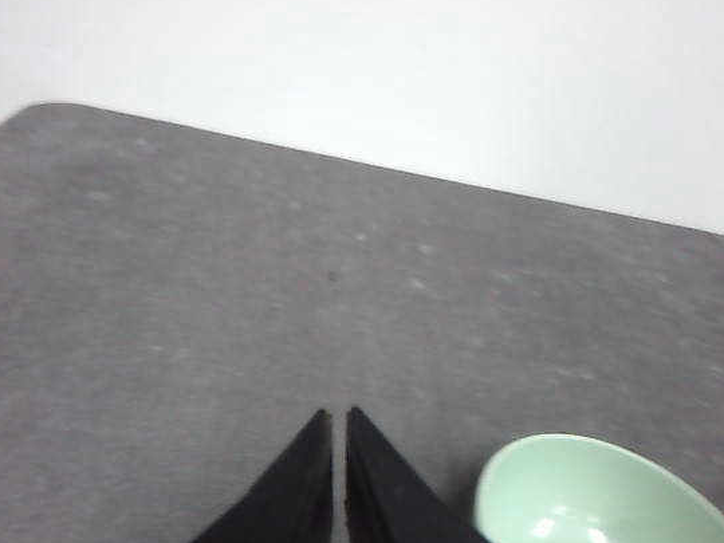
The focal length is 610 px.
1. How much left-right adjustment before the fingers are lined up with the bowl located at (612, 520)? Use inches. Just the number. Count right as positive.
+6
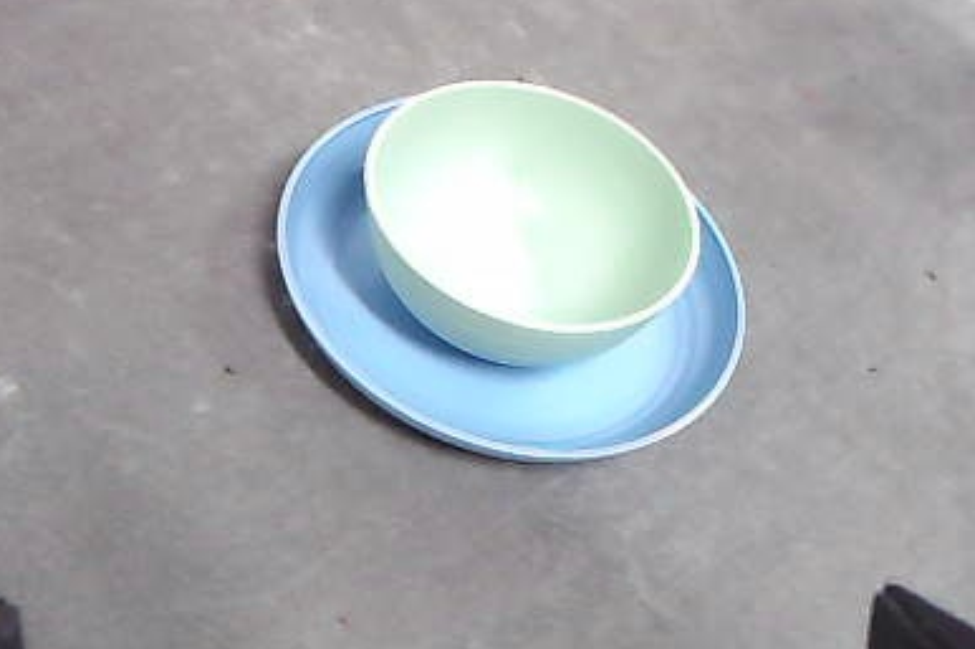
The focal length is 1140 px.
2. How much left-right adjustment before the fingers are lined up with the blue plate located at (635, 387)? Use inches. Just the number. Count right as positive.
+3
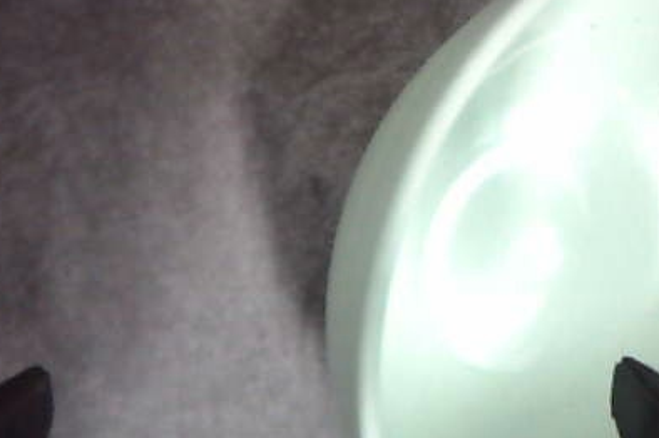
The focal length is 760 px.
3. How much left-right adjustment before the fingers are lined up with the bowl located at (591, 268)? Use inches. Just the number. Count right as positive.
+2
